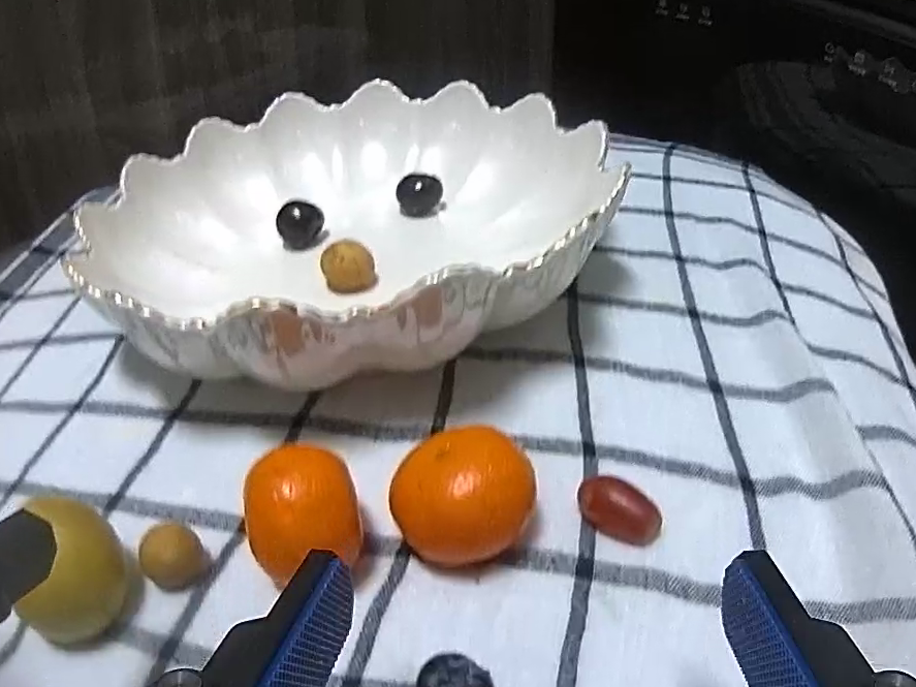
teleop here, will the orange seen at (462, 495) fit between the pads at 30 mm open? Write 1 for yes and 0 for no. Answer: 0
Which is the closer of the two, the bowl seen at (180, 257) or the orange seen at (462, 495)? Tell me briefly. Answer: That's the orange.
